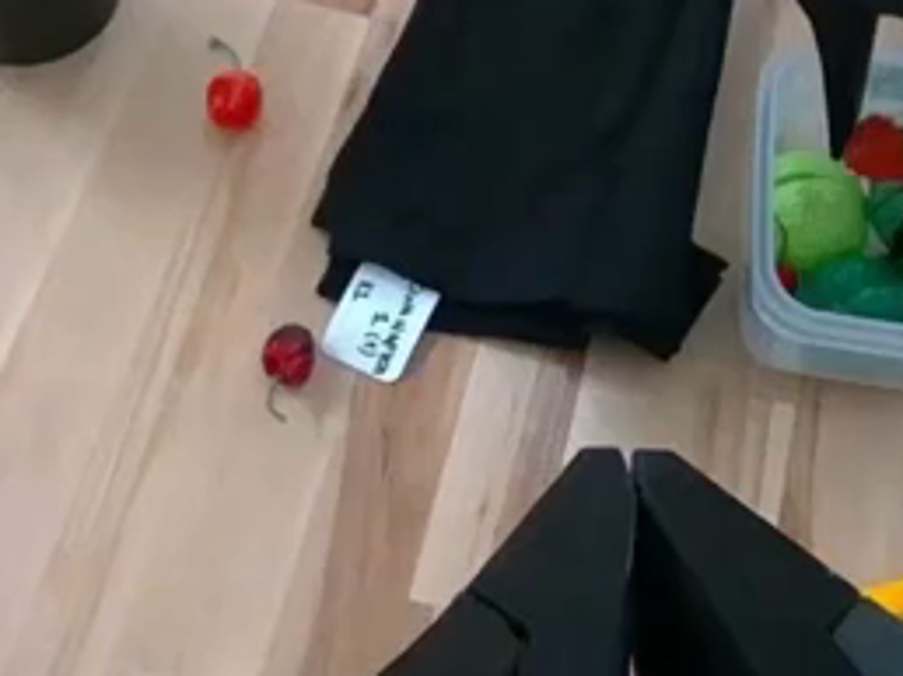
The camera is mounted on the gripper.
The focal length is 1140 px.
Could the gripper sweep through the whole left half of the photo and hit the small red cherry at <236, 89>?
=> Yes
Which is nearer to bumping into the top border of the picture: the white tag at <376, 330> or the small red cherry at <236, 89>?
=> The small red cherry
Holding which one near the lens would let the robot see less of the scene, the black cloth at <523, 155> or the white tag at <376, 330>?
=> The black cloth
To fix the centring error on the small red cherry at <236, 89>, should the camera be rotated right or left?
=> Left
